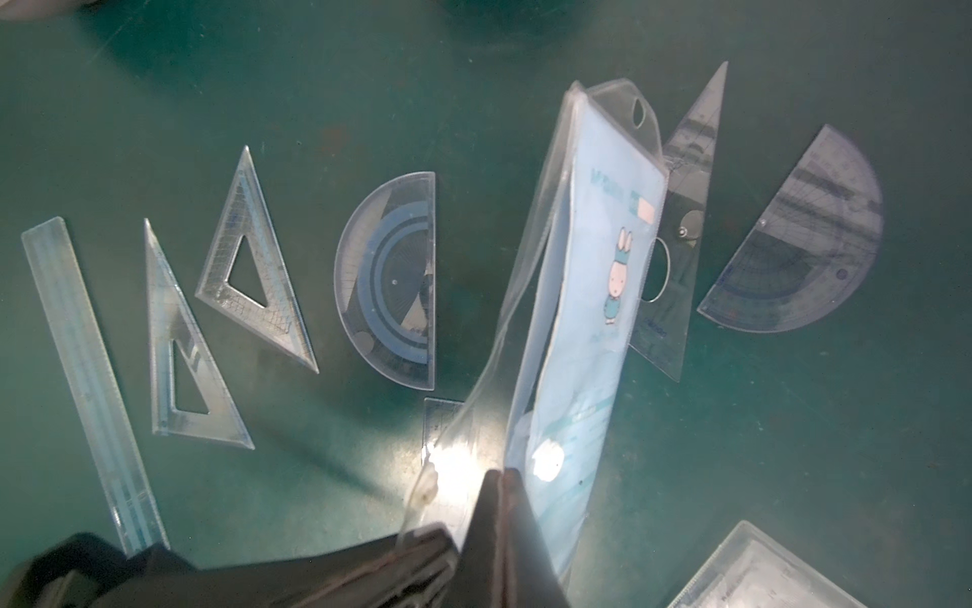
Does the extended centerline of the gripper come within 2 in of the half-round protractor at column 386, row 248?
Nope
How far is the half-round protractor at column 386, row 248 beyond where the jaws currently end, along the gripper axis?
4.4 in
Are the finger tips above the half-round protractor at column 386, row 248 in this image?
Nope
